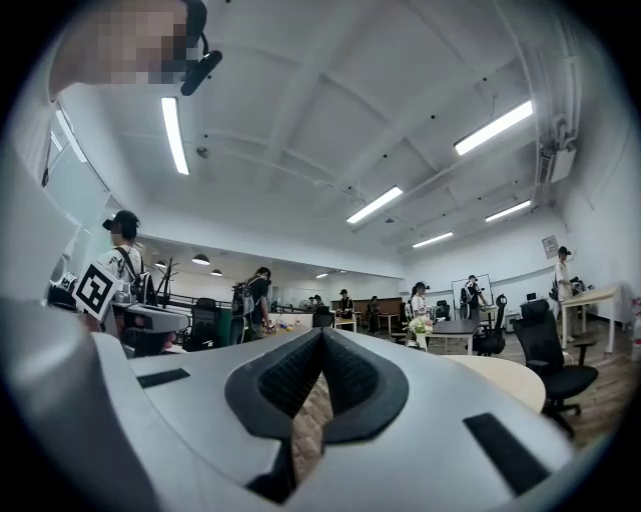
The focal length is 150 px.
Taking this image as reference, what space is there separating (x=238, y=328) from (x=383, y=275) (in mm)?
4727

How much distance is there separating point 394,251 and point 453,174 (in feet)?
13.04

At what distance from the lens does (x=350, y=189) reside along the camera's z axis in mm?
3369

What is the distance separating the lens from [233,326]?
1708 millimetres

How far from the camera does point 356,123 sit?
198.9cm

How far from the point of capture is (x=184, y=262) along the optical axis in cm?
502.7

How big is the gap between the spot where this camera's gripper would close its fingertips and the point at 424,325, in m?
1.22

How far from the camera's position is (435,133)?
1790 mm

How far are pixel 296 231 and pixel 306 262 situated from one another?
844mm

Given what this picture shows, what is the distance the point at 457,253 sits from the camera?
13.548ft

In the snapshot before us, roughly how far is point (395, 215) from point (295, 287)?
4.58m

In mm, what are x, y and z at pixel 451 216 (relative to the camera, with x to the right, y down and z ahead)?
(3795, -1151, 3608)

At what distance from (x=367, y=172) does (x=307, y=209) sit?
6.353 ft

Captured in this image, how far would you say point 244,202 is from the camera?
3274 mm

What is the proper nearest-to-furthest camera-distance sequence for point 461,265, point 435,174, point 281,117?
1. point 281,117
2. point 435,174
3. point 461,265

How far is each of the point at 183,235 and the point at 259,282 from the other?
6.928 feet

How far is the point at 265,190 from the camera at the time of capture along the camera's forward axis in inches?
137.53

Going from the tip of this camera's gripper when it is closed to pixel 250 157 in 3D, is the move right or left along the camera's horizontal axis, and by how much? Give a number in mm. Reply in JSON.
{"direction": "left", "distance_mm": 999}

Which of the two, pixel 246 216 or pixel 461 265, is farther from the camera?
pixel 461 265

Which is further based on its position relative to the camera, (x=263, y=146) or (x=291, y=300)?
(x=291, y=300)

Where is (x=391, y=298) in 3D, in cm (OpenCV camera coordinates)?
(301.1, 192.2, 621.7)

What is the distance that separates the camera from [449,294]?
4.16 m

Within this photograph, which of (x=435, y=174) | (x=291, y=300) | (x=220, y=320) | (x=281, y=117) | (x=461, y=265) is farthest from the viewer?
(x=291, y=300)

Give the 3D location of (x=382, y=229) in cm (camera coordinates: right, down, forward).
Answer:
(198.1, -86.6, 483.5)

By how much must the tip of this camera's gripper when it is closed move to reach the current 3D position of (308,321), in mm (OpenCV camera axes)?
(-313, 1455, 3143)

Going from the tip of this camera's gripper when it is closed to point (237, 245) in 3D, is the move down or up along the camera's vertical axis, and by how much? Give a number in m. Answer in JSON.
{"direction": "up", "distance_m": 0.259}

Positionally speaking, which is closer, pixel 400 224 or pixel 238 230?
pixel 238 230
